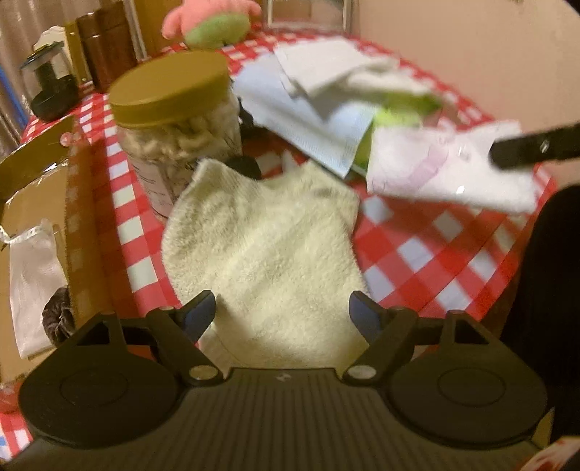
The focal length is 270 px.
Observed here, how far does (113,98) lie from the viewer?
5.59 inches

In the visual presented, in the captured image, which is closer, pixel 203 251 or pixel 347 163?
pixel 203 251

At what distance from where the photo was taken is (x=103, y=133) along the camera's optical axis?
34.6 cm

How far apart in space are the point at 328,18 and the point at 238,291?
0.668 m

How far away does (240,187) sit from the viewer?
0.626ft

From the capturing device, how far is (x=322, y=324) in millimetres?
153

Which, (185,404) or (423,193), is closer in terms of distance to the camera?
(185,404)

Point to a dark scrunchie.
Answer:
(57, 319)

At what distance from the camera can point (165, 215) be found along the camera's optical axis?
0.226 meters

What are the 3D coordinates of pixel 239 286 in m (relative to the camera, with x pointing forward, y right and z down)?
(0.164, -0.027, 0.035)

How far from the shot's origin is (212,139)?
0.179 meters

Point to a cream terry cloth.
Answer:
(264, 250)

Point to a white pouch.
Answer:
(30, 279)

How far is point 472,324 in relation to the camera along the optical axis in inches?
2.81

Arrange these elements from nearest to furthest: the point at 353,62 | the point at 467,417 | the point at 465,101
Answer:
the point at 467,417 → the point at 353,62 → the point at 465,101

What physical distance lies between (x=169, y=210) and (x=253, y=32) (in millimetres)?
597

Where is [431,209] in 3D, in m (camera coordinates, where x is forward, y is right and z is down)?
(0.250, 0.153, -0.021)

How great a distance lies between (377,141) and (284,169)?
0.405 feet

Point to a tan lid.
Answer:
(173, 98)

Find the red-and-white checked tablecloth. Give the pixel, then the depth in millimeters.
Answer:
[435,254], 221 millimeters

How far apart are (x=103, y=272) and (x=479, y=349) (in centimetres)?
27.5

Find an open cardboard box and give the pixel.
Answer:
(75, 225)

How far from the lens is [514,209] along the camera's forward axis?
120 millimetres
